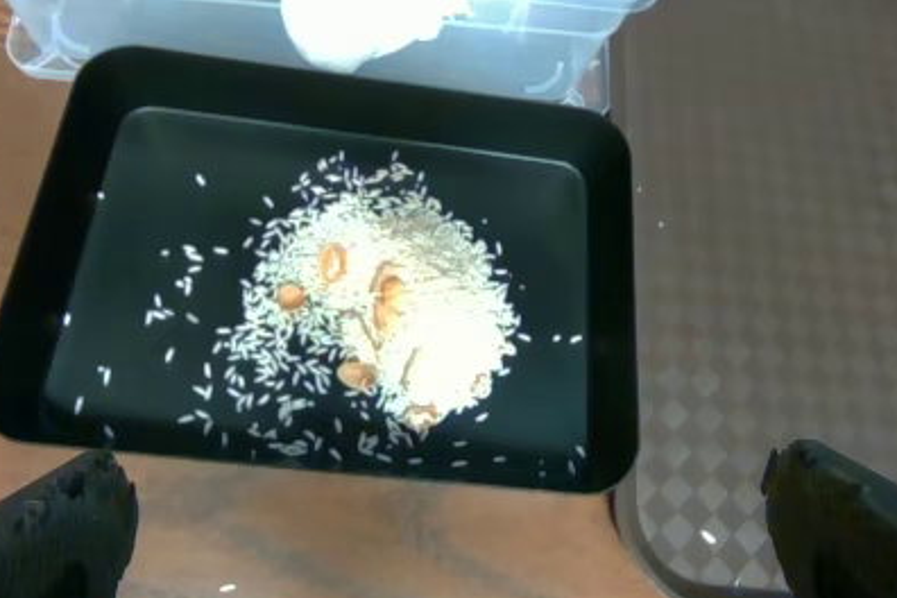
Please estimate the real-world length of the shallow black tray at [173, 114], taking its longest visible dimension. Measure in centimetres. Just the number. 27.6
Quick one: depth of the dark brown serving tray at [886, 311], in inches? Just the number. 15.6
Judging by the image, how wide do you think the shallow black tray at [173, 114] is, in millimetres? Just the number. 187
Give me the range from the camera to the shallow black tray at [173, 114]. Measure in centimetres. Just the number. 38.3
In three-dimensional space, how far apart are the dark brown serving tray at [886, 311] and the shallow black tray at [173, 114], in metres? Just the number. 0.395
